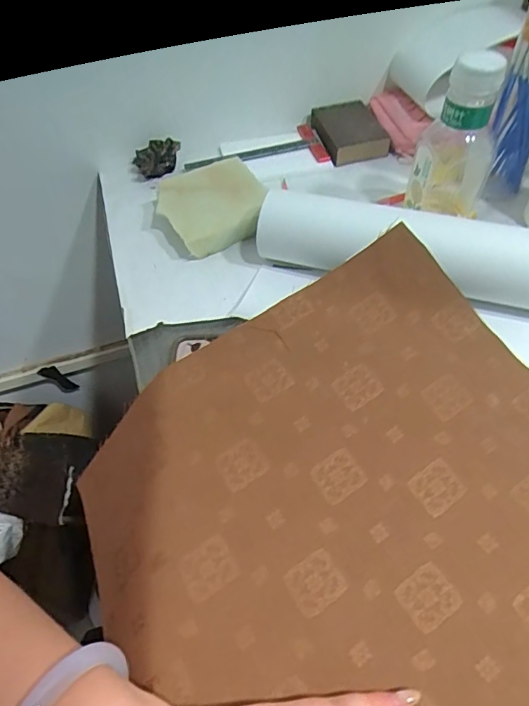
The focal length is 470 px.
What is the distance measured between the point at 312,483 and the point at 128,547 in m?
0.14

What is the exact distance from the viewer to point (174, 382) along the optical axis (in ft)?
1.26

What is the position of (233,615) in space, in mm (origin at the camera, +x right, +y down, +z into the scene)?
(-19, 161, 290)

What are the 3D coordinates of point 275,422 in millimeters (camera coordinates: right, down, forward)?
(8, 53, 357)

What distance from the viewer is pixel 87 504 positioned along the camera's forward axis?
0.40 meters

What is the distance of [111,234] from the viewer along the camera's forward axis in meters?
0.51

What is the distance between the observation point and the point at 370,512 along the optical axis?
32.3 cm

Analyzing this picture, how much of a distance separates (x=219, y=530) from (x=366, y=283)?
232mm

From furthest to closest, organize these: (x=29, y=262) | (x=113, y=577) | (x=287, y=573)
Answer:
(x=29, y=262) → (x=113, y=577) → (x=287, y=573)

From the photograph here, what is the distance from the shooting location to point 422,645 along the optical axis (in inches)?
10.93

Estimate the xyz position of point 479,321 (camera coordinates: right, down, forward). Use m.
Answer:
(0.178, -0.026, 0.392)

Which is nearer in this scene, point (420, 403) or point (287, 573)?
point (287, 573)

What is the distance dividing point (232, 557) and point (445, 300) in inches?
10.33

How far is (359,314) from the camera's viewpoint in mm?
399

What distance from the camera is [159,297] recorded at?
1.521ft

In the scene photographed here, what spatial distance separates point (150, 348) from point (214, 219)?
0.15m

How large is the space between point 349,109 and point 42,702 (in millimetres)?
632

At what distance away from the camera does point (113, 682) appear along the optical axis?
243 millimetres

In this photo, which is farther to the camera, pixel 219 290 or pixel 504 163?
pixel 504 163

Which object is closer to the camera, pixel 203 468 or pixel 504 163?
pixel 203 468

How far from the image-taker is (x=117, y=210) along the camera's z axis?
1.784ft

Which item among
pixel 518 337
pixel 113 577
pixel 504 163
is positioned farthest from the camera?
pixel 504 163

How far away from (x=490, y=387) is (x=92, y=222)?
510mm
